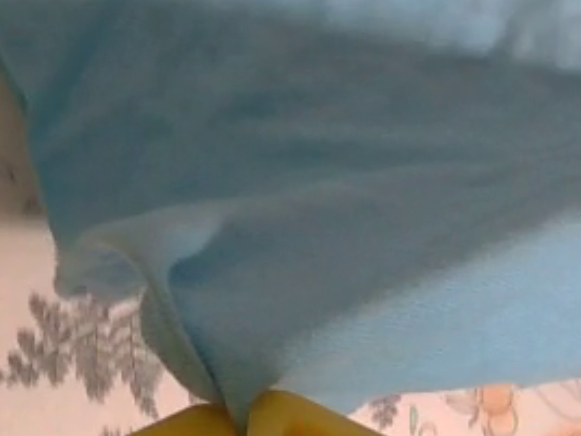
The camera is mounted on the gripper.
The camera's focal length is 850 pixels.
[request] Is the spot at 519,122 farther from the camera than the spot at 163,85, or is it the other way around?
A) the spot at 519,122
B) the spot at 163,85
[reply] A
[request] Ranking the spot at 495,417 and the spot at 5,224 by distance from the camera, which comes out farther?
A) the spot at 495,417
B) the spot at 5,224
[reply] A
[request] Could you estimate how far the spot at 111,100 is from the camera?
A) 36.4 centimetres
B) 65.3 centimetres
C) 11.3 centimetres
D) 20.3 centimetres
[reply] D
[request] Work out how far the spot at 495,417 is from the spot at 239,116.
A) 11.5 centimetres
B) 21.9 centimetres
C) 41.7 centimetres
D) 6.1 centimetres
[reply] A
[request] What's the distance from my viewpoint to the spot at 239,116?
A) 42.6 centimetres
B) 21.1 centimetres
[reply] B
[request] Please report the distance between the lens and the spot at 100,354.
A) 21.0 centimetres
B) 11.1 centimetres
[reply] A
